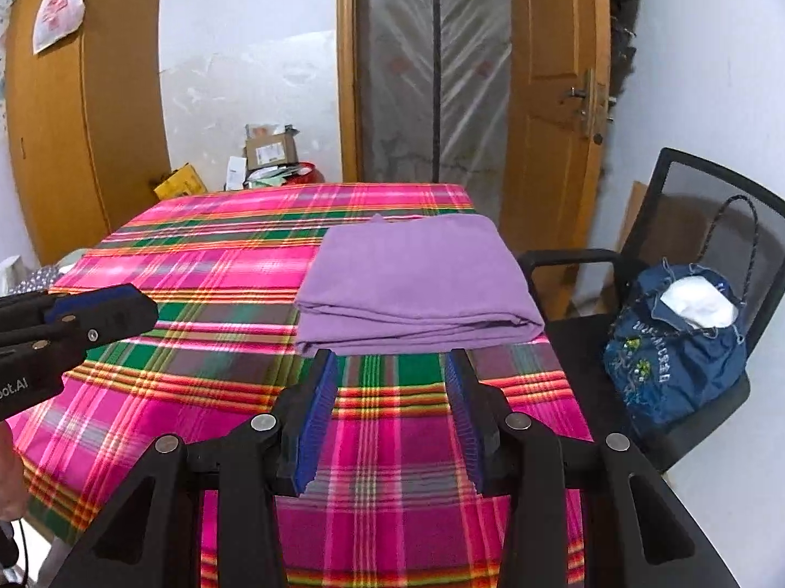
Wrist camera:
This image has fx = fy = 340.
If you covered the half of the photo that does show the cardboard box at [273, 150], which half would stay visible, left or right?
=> right
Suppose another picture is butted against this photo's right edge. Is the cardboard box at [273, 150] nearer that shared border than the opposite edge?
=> no
